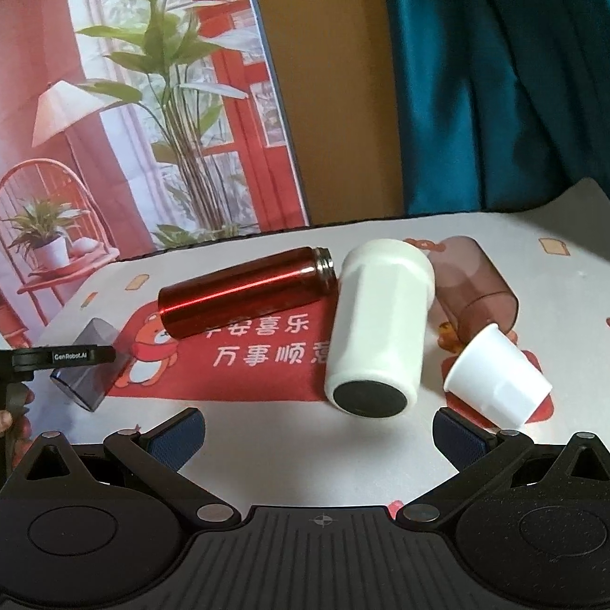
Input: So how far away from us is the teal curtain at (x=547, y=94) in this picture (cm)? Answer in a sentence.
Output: The distance between the lens and the teal curtain at (x=547, y=94) is 28.3 cm.
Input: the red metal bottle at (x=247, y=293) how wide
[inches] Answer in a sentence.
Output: The width across the red metal bottle at (x=247, y=293) works out to 2.4 in.
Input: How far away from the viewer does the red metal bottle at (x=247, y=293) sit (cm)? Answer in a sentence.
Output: The z-distance from the camera to the red metal bottle at (x=247, y=293) is 37.0 cm.
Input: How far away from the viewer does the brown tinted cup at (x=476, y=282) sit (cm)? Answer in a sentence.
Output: The brown tinted cup at (x=476, y=282) lies at roughly 28.5 cm from the camera.
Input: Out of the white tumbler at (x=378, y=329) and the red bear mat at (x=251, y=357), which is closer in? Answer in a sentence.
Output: Between the red bear mat at (x=251, y=357) and the white tumbler at (x=378, y=329), the nearer to the camera turns out to be the white tumbler.
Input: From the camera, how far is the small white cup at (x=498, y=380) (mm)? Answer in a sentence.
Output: The estimated depth of the small white cup at (x=498, y=380) from the camera is 219 mm.
